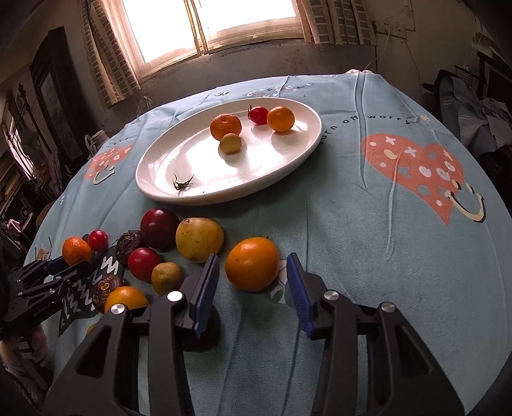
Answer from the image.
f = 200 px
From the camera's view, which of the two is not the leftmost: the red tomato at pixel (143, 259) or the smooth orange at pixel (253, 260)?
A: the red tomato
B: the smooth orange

B

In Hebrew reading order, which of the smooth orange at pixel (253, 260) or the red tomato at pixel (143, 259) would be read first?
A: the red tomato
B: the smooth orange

B

